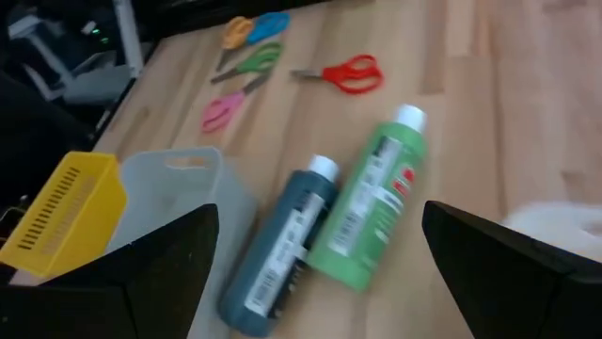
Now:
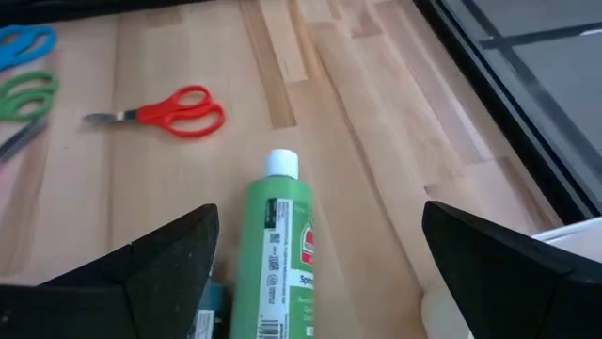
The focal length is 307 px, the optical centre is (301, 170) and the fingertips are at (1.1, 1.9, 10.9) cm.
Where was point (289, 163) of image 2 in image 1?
[413, 118]
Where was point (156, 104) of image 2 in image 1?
[335, 66]
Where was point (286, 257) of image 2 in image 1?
[380, 178]
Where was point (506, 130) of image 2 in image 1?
out of view
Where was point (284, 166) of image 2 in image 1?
[408, 119]
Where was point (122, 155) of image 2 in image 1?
[305, 99]
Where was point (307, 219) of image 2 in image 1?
[409, 159]
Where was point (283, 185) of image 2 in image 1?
[399, 131]
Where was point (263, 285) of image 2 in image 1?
[356, 190]
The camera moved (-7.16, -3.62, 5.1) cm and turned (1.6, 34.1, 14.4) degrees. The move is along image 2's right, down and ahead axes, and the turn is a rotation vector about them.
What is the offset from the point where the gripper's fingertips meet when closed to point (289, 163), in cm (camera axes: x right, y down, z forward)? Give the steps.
In image 1: (413, 118)
Lens distortion: small
With the camera's turn undone = (413, 118) rotated by (-1.6, -34.1, -14.4) degrees = (211, 126)
Shift in x = 211 − 289 = -78 px
Pixels from centre = 211 − 301 = -90 px
Depth = (focal length × move right − pixels from centre × move ahead) ÷ shift = (307 × (-7.16) − (-90) × 5.1) ÷ (-78) = (-2198.12 − (-459)) ÷ (-78) = -1739.12 ÷ (-78) = 22.3 cm
Right of the camera = (x − centre x) × depth ÷ focal length = (289 − 301) × 22.3 ÷ 307 = -0.9 cm
Down from the camera = (y − centre y) × depth ÷ focal length = (163 − 170) × 22.3 ÷ 307 = -0.5 cm
Offset = (right, down, depth) − fingertips = (-0.9, -0.5, 22.3) − (1.1, 1.9, 10.9) = (-2.0, -2.4, 11.4) cm
Between the fingers? no
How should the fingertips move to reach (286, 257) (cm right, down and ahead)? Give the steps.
In image 1: (380, 178)
Lens distortion: small
With the camera's turn undone = (380, 178) rotated by (-1.6, -34.1, -14.4) degrees = (194, 191)
Shift in x = 194 − 286 = -92 px
Pixels from centre = 194 − 301 = -107 px
Depth = (focal length × move right − pixels from centre × move ahead) ÷ shift = (307 × (-7.16) − (-107) × 5.1) ÷ (-92) = (-2198.12 − (-545.7)) ÷ (-92) = -1652.42 ÷ (-92) = 18.0 cm
Right of the camera = (x − centre x) × depth ÷ focal length = (286 − 301) × 18.0 ÷ 307 = -0.9 cm
Down from the camera = (y − centre y) × depth ÷ focal length = (257 − 170) × 18.0 ÷ 307 = 5.1 cm
Offset = (right, down, depth) − fingertips = (-0.9, 5.1, 18.0) − (1.1, 1.9, 10.9) = (-2.0, 3.2, 7.1) cm
Between the fingers? no
